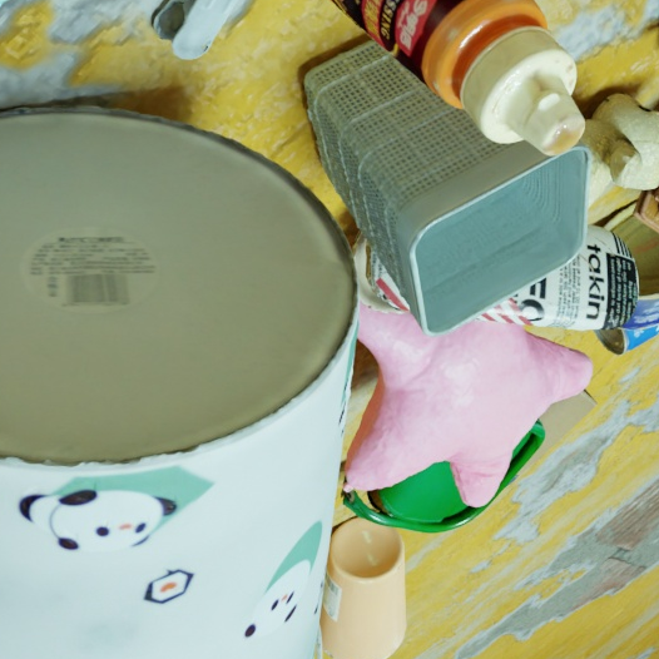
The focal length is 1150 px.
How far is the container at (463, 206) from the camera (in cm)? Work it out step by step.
Edges: (368, 42), (513, 294)
Physical size ≈ 13.3 cm
Size in the image = √((513 − 368)² + (294 − 42)²) = 291 px
Distance from the camera = focal length × physical size ÷ size in the image = 1150 × 13.3 ÷ 291 = 52.6 cm
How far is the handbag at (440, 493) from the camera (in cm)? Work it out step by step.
Edges: (345, 507), (545, 435)
Physical size ≈ 15.3 cm
Size in the image = √((545 − 345)² + (507 − 435)²) = 213 px
Distance from the camera = focal length × physical size ÷ size in the image = 1150 × 15.3 ÷ 213 = 82.6 cm
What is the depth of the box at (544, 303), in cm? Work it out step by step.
Edges: (359, 289), (637, 276)
Physical size ≈ 15.7 cm
Size in the image = √((637 − 359)² + (289 − 276)²) = 278 px
Distance from the camera = focal length × physical size ÷ size in the image = 1150 × 15.7 ÷ 278 = 64.9 cm
